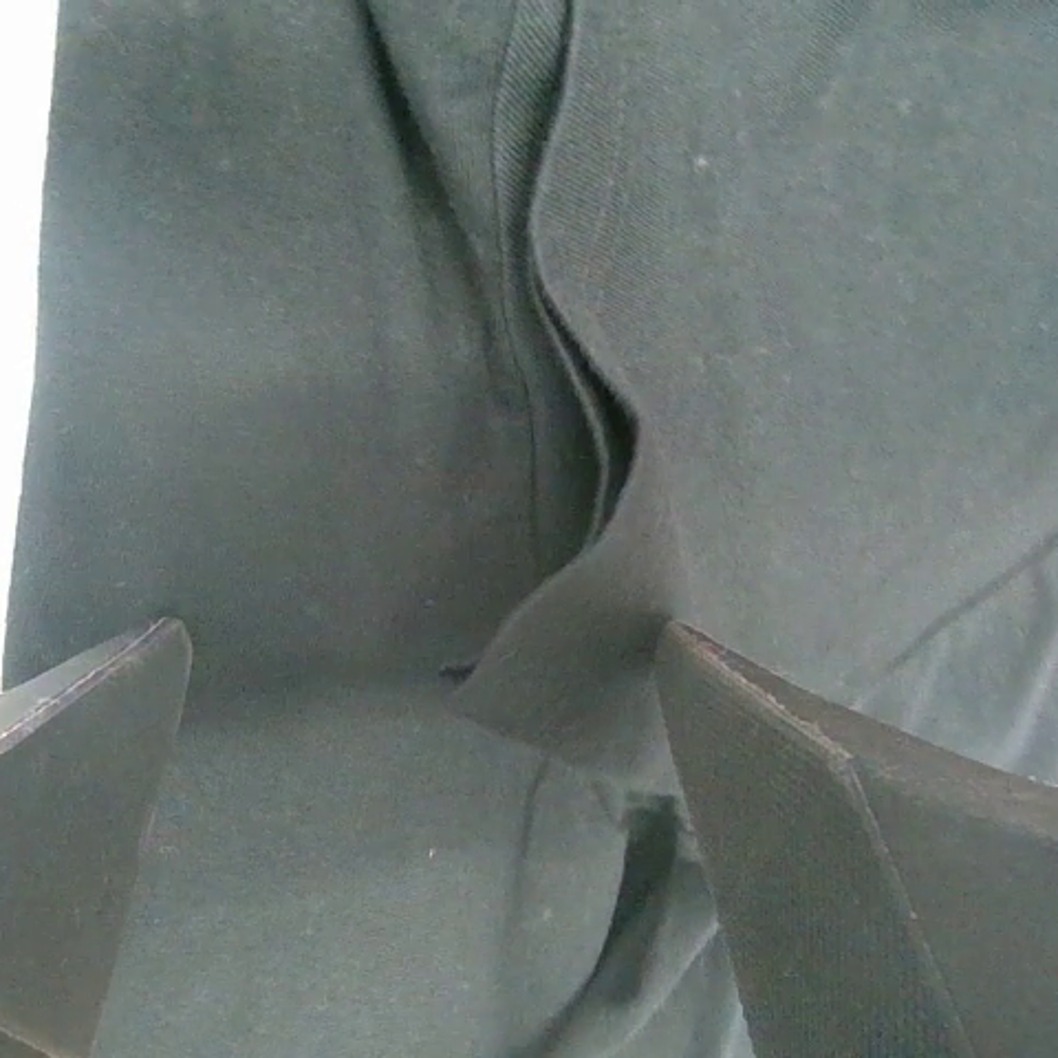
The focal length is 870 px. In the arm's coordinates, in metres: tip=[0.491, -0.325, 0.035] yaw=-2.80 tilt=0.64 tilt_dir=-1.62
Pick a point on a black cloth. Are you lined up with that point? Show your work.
Black cloth: pixel (494, 336)
Going straight down, the gripper lands at: (408, 634)
Error right in the image ≈ 0.014 m
Error up in the image ≈ 0.051 m
Image right, in the arm's axes = (cos(yaw), sin(yaw)) = (cos(-2.80), sin(-2.80)) = (-0.942, -0.335)
Image up, in the arm's axes = (-sin(yaw), cos(yaw)) = (0.335, -0.942)
Move = error right × image right + error up × image up = 0.014 × (-0.942, -0.335) + 0.051 × (0.335, -0.942) = (0.004, -0.053) m
Target = tip + move = (0.491, -0.325) + (0.004, -0.053) = (0.495, -0.378) m
Distance to move = √(0.004² + (-0.053)²) = 0.053 m
Lined up (within 0.02 m)? 0.053 ≥ 0.02, so no
